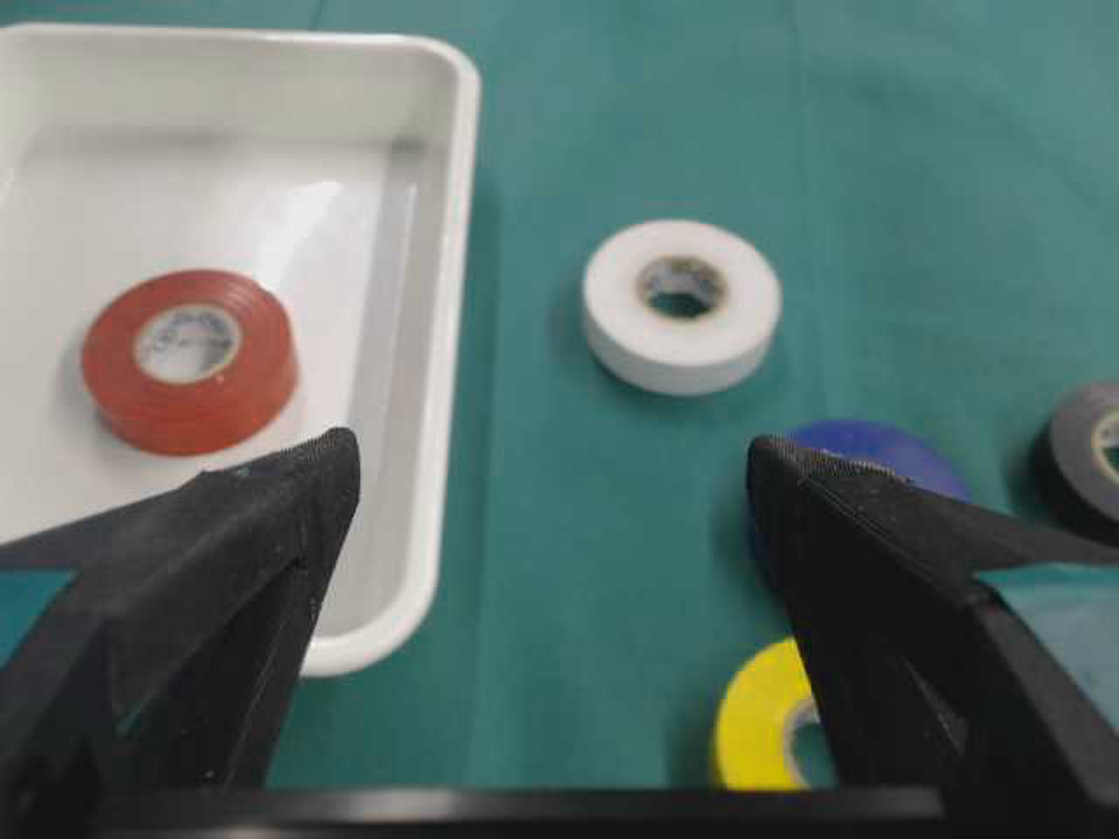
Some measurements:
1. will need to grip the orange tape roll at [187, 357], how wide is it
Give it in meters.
Roughly 0.071 m.
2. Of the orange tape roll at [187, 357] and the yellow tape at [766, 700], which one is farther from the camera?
The orange tape roll.
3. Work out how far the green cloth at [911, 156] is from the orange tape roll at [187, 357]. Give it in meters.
Roughly 0.331 m.
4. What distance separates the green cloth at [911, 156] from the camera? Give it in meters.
Roughly 0.510 m.
